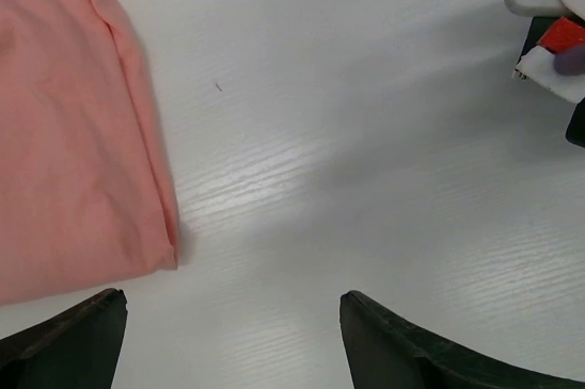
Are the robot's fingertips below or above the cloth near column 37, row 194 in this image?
below
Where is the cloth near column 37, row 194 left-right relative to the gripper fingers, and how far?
left 12.7 centimetres
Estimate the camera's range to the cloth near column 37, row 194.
26.4 centimetres
